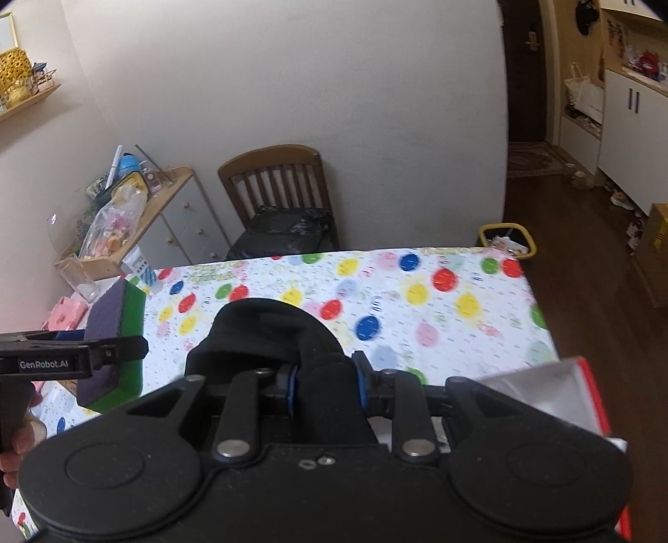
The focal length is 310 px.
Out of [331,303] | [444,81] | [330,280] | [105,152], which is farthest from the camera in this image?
[105,152]

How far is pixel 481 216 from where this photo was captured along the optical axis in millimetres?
1255

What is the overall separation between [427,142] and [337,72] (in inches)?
16.42

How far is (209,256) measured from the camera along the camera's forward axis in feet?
4.197

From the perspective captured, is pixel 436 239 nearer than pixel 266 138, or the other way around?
pixel 266 138

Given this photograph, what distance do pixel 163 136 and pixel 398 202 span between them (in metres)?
1.024

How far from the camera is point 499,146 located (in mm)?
1030

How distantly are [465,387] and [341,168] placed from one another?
46.11 inches

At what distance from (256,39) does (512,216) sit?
1.662 m

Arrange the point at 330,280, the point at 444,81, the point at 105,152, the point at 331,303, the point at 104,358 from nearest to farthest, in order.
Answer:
the point at 104,358
the point at 331,303
the point at 330,280
the point at 444,81
the point at 105,152

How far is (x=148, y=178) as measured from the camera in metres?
1.095

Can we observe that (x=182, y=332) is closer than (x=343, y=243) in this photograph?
Yes

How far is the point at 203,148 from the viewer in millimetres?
1132

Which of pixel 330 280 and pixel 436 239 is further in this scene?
pixel 436 239

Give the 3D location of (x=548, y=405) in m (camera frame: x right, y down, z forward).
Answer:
(0.268, 0.163, 0.298)

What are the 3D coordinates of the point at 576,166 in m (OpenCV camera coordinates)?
(1.915, -0.849, 1.828)

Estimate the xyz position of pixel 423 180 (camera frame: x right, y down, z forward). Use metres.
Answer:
(0.354, -0.362, 1.174)

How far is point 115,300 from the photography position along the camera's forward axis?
213 mm

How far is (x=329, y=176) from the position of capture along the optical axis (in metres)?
1.196

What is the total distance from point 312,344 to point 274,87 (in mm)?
1096

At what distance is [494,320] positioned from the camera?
41.6 centimetres

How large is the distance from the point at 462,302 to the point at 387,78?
33.28 inches

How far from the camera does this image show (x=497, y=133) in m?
0.995
